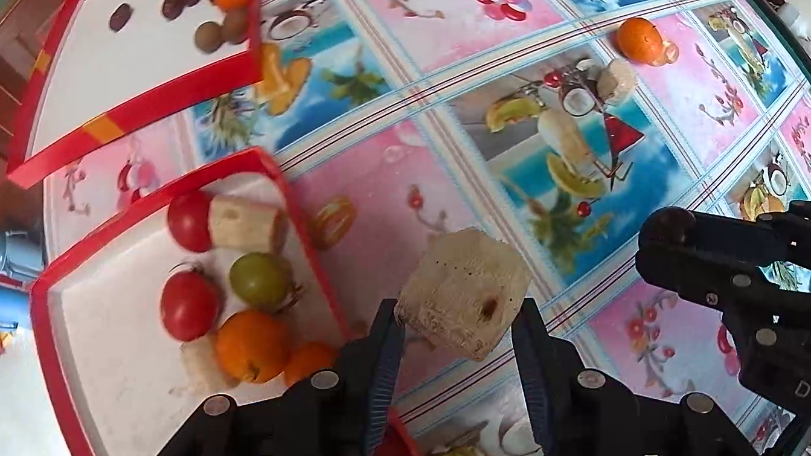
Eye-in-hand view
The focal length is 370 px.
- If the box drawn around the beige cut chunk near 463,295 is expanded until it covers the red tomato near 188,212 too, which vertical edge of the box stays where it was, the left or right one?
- Right
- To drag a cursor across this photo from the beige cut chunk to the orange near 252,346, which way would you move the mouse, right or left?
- Left
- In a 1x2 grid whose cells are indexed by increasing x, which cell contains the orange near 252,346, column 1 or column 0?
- Column 0
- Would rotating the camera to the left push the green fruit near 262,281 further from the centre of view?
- No
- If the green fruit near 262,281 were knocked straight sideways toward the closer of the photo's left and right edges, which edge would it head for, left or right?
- Left
